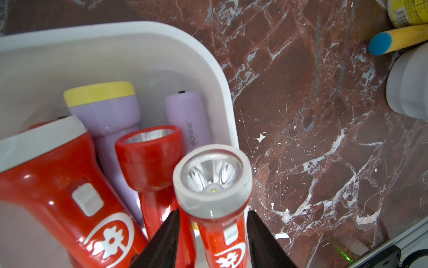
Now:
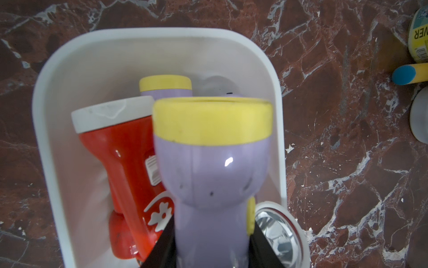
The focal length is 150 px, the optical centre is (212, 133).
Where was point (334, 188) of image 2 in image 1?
[309, 169]
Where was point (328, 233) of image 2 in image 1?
[304, 211]
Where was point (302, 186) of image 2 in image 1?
[276, 172]
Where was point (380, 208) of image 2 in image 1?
[354, 181]
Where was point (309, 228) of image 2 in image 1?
[286, 209]
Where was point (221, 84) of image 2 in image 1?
[175, 78]
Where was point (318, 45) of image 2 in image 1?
[286, 18]
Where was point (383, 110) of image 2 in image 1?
[359, 84]
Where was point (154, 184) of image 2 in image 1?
[90, 214]
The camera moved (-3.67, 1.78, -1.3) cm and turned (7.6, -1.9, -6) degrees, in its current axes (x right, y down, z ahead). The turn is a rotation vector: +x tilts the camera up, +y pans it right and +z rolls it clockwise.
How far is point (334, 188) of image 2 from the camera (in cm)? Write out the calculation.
Same point in image 1: (309, 169)
Lens distortion: small
Corrected for the turn = (309, 169) rotated by (-7.6, 1.9, 6) degrees = (315, 203)
Disparity in x = 315 - 334 = -19 px
Pixels from centre = 315 - 212 = 103 px
Depth = (focal length * move right - pixels from centre * move ahead) / disparity = (150 * (-3.67) - 103 * (-1.3)) / (-19) = (-550.5 - (-133.9)) / (-19) = -416.6 / (-19) = 21.9 cm
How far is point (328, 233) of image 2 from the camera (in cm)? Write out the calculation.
Same point in image 1: (304, 211)
Lens distortion: small, but non-square pixels can throw off triangulation
Estimated depth ≈ 22.8 cm
